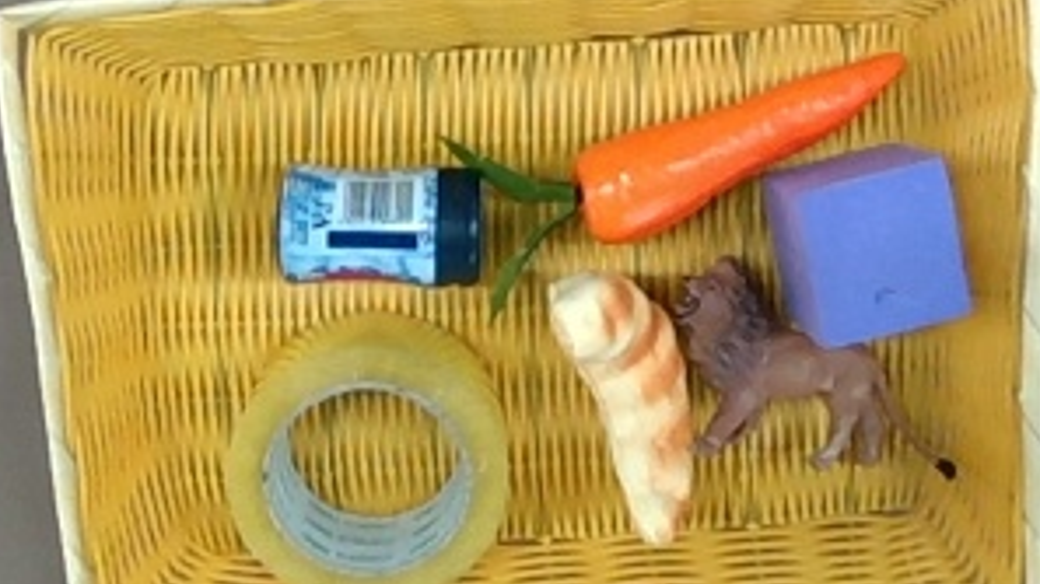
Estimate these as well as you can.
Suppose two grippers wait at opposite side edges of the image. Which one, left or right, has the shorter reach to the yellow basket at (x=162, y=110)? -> Left.
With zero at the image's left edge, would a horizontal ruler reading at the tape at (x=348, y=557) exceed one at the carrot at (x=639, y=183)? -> No.
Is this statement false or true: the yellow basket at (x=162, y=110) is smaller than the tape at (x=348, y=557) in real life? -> False.
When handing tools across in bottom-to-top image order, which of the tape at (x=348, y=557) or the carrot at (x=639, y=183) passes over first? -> The tape.
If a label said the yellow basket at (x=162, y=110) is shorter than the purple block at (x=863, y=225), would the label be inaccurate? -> Yes.
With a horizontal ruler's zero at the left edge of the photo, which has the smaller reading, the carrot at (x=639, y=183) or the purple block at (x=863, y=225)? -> The carrot.
